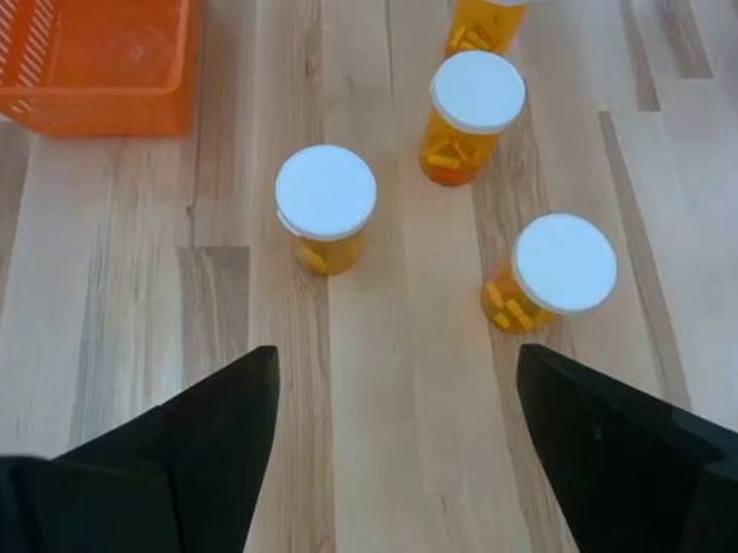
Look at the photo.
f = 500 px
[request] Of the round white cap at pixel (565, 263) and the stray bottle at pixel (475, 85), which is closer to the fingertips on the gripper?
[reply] The round white cap
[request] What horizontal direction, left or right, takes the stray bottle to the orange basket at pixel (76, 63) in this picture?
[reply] Left
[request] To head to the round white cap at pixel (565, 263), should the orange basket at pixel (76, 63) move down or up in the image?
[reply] Down
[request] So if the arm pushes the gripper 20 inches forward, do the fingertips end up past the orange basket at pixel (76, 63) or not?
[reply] Yes
